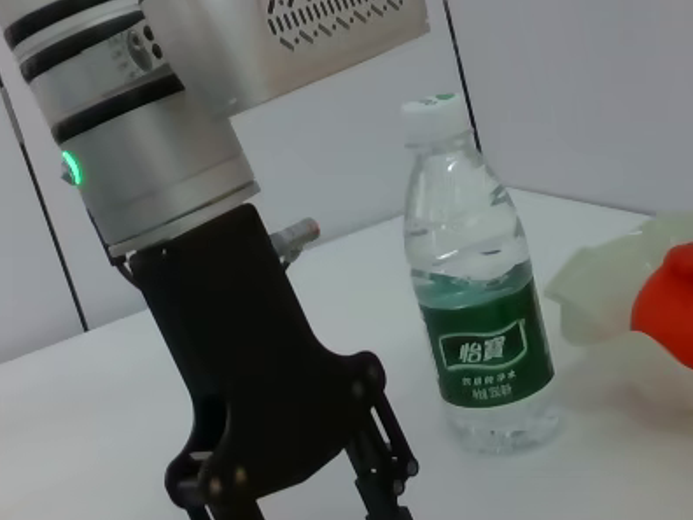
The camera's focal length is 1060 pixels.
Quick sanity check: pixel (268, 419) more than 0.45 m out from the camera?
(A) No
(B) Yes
A
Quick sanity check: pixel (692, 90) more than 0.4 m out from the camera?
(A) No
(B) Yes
B
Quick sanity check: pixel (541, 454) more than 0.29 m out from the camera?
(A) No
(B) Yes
B
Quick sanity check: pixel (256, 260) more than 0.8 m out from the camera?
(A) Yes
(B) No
B
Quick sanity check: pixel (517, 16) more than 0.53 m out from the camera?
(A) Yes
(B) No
A
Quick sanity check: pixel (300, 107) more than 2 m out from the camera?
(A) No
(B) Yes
A
